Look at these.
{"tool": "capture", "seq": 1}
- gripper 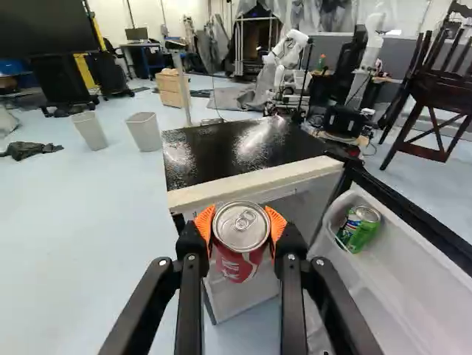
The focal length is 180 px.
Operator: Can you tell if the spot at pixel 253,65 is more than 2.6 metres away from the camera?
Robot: Yes.
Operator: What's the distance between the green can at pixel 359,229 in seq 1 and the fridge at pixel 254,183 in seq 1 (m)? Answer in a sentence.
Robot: The 3D distance between the green can at pixel 359,229 in seq 1 and the fridge at pixel 254,183 in seq 1 comes to 0.25 metres.
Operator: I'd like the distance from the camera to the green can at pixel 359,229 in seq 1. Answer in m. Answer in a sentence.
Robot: The picture puts the green can at pixel 359,229 in seq 1 at a depth of 0.39 metres.
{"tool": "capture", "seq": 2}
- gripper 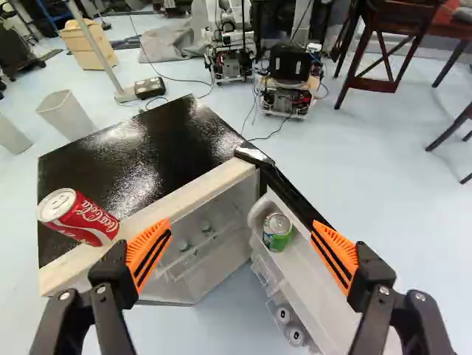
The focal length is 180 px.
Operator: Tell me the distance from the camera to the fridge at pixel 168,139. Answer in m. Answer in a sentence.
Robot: From where the picture was taken, the fridge at pixel 168,139 is about 0.46 metres away.
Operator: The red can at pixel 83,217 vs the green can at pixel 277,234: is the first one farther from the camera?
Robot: No.
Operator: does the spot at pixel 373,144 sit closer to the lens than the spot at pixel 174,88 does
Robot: Yes.
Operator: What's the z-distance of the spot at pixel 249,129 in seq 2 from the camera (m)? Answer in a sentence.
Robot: The camera sees the spot at pixel 249,129 in seq 2 at a depth of 1.73 metres.
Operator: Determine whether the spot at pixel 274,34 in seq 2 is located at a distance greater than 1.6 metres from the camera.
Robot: Yes.
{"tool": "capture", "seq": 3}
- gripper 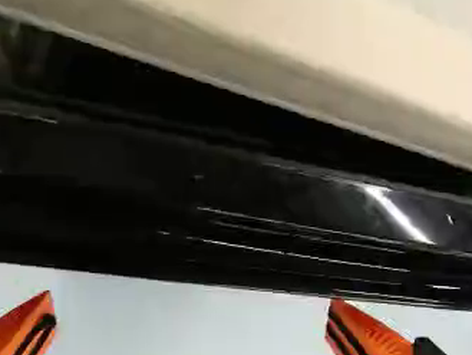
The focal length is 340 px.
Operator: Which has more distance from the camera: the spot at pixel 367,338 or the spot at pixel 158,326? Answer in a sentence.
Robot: Comparing the spot at pixel 367,338 and the spot at pixel 158,326, the more distant object is the spot at pixel 158,326.
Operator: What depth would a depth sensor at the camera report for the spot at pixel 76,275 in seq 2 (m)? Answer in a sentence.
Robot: The spot at pixel 76,275 in seq 2 is at a depth of 0.29 metres.
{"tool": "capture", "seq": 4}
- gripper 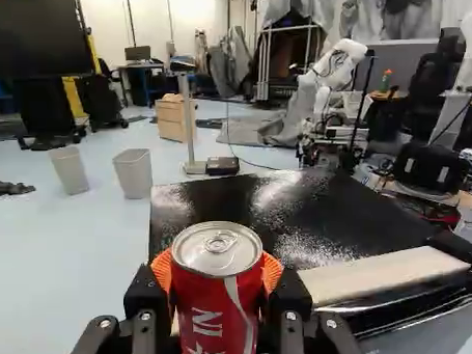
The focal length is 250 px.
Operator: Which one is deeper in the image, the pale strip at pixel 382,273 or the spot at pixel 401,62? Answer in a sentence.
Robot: Of the spot at pixel 401,62 and the pale strip at pixel 382,273, the one sitting further away is the spot at pixel 401,62.
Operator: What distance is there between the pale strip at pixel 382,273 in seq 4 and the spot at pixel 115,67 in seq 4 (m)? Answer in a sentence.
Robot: From the pale strip at pixel 382,273 in seq 4 to the spot at pixel 115,67 in seq 4 it is 7.52 metres.
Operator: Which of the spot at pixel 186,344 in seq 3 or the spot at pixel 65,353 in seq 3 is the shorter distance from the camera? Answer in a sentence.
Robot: The spot at pixel 186,344 in seq 3 and the spot at pixel 65,353 in seq 3 differ in depth, and the closer of them is the spot at pixel 65,353 in seq 3.
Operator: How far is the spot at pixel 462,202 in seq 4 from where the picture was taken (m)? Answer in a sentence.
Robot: Looking through the camera, the spot at pixel 462,202 in seq 4 is about 1.38 metres away.
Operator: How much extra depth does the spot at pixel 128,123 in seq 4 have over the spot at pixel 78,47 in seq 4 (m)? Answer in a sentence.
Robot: The offset in depth of the spot at pixel 128,123 in seq 4 relative to the spot at pixel 78,47 in seq 4 is 1.95 metres.
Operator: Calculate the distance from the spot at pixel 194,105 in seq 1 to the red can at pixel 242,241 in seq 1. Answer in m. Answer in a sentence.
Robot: The direct distance between the spot at pixel 194,105 in seq 1 and the red can at pixel 242,241 in seq 1 works out to 4.00 metres.
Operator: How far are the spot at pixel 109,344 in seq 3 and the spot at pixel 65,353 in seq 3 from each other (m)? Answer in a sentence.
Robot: Taking depth into account, the spot at pixel 109,344 in seq 3 and the spot at pixel 65,353 in seq 3 are 0.10 metres apart.
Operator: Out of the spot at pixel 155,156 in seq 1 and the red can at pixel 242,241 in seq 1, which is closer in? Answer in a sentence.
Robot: Measured from the camera, the closer of the spot at pixel 155,156 in seq 1 and the red can at pixel 242,241 in seq 1 is the red can at pixel 242,241 in seq 1.
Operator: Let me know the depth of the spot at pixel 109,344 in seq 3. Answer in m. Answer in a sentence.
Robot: The spot at pixel 109,344 in seq 3 is at a depth of 0.75 metres.
